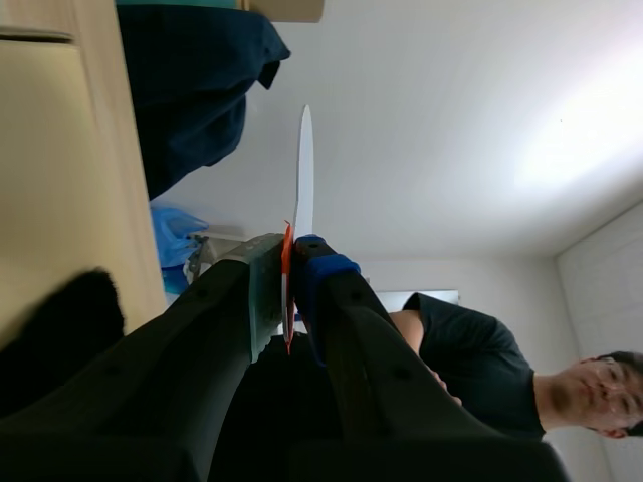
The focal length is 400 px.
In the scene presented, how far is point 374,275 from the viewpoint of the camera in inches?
99.05

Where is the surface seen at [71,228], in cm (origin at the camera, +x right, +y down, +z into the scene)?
(-9.2, -0.4, 14.0)

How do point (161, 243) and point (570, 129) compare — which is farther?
point (161, 243)

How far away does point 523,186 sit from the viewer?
5.648 ft

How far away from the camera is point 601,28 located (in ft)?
3.32

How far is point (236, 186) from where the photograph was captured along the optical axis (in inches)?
66.11

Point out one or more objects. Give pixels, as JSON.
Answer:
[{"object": "person", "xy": [472, 362]}, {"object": "disc", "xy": [303, 171]}]

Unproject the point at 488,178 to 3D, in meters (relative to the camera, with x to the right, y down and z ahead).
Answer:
(0.680, -0.256, 1.658)

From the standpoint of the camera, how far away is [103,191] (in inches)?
6.36

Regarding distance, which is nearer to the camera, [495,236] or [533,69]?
[533,69]

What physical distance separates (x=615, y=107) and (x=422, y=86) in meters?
0.67

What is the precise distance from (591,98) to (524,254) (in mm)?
1415

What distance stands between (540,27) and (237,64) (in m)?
0.91

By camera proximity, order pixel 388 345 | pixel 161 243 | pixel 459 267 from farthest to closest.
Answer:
pixel 459 267 > pixel 161 243 > pixel 388 345

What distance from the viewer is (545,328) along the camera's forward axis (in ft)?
7.90

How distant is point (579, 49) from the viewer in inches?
42.08

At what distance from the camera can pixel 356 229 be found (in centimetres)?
210.0

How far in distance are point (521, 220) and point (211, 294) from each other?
7.230 ft
